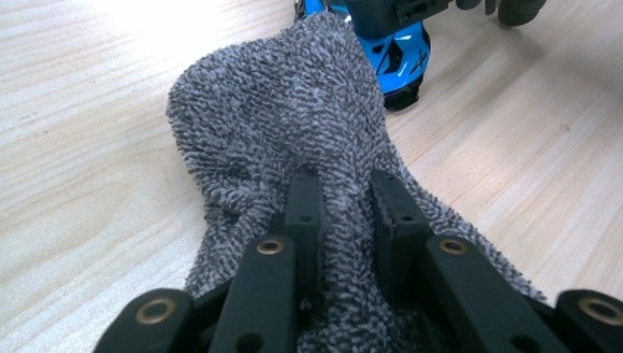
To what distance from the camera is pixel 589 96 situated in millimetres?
201

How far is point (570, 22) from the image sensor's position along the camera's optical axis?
0.781 ft

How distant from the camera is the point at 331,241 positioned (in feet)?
0.262

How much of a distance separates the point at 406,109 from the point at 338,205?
0.339 feet

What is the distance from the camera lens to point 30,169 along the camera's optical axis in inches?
4.71

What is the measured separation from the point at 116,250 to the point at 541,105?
9.05 inches

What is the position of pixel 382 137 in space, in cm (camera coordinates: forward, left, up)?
(10.0, -2.2, 1.2)

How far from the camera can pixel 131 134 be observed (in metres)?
0.134

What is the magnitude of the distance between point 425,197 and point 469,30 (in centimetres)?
17.2

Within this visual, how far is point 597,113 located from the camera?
194 millimetres

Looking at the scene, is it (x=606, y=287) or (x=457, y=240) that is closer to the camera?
(x=457, y=240)

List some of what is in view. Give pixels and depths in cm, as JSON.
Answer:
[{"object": "grey terry cloth", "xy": [294, 124], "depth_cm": 9.1}]

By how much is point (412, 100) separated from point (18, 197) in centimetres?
17.0

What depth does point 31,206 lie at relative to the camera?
0.374ft

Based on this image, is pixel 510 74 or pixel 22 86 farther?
pixel 510 74

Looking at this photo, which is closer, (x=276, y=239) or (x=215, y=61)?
(x=276, y=239)

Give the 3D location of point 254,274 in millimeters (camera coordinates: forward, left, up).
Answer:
(60, 11, -18)

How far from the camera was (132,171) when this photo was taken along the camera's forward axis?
0.415ft
